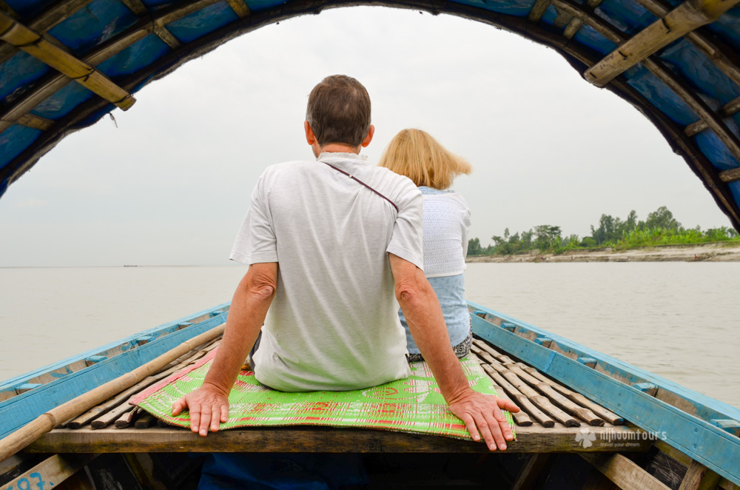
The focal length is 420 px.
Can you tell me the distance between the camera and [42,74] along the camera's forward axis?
2.12 metres

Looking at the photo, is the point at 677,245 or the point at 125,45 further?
the point at 677,245

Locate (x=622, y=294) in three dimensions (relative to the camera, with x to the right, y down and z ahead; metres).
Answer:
(9.02, 1.78, 14.88)

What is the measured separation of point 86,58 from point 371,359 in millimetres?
2113

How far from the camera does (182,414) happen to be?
1385 millimetres

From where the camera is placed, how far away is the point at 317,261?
1395 mm

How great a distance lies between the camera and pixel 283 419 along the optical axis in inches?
52.6

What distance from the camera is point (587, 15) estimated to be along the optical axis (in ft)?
7.07

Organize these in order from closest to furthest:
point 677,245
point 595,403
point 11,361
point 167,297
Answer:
point 595,403 → point 11,361 → point 167,297 → point 677,245

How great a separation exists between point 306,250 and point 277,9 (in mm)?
1869

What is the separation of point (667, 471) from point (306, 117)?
5.67 feet

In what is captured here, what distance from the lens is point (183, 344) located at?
8.09ft

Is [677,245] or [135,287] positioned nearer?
[135,287]

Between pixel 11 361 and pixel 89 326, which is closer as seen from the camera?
pixel 11 361

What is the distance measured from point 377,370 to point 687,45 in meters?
2.17

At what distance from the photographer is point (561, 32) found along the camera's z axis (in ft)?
8.05

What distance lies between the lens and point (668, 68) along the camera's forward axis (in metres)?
2.22

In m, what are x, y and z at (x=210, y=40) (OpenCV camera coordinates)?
(-0.98, -1.26, 2.56)

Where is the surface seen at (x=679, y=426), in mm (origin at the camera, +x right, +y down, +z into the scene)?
(1006, 590, 1354)

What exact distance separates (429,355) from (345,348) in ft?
1.00

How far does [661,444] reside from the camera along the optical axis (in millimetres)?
1412

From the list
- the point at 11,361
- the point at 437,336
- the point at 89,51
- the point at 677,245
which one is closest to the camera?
the point at 437,336

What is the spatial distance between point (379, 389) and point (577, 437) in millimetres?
699
